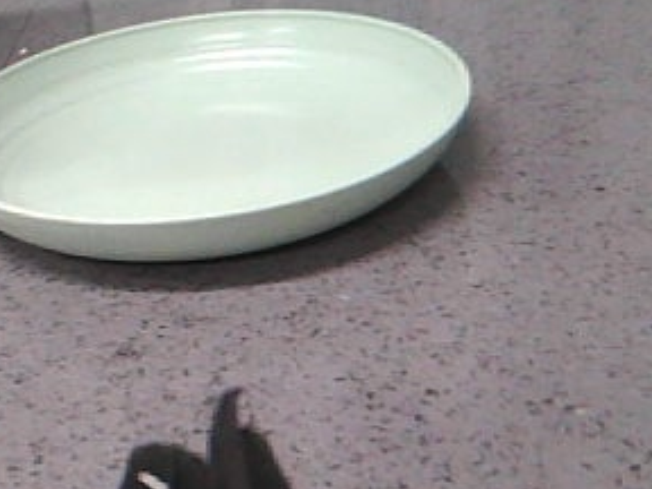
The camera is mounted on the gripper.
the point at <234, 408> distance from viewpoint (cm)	27
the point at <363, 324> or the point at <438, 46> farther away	point at <438, 46>
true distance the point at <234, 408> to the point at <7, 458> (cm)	6
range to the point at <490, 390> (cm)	29
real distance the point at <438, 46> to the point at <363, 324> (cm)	15
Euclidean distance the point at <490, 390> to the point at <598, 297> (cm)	5
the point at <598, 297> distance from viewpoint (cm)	32
